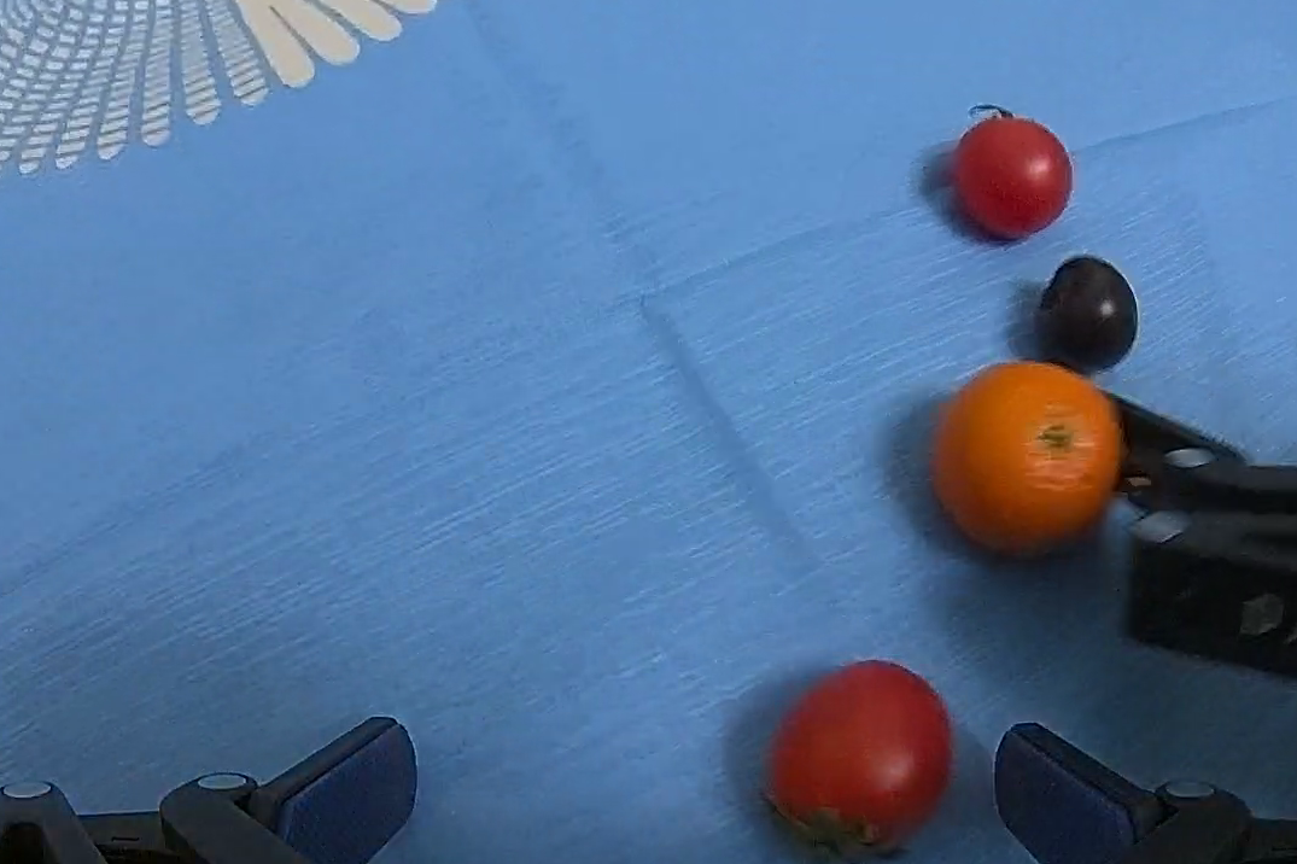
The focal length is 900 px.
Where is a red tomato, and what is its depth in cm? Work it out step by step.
Pixel: (859, 753)
Endpoints: (790, 832), (933, 689)
Span in the image = sqrt((933 - 790)**2 + (832 - 689)**2) = 202 px
Physical span ~ 3.3 cm
Distance = focal length * physical span / span in the image = 900 * 3.3 / 202 = 14.7 cm
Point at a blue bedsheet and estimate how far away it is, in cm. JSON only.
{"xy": [252, 433], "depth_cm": 16.5}
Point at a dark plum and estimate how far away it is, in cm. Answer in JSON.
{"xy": [1088, 313], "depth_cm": 18.1}
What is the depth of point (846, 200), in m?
0.207
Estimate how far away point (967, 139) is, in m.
0.201
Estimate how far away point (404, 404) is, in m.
0.171
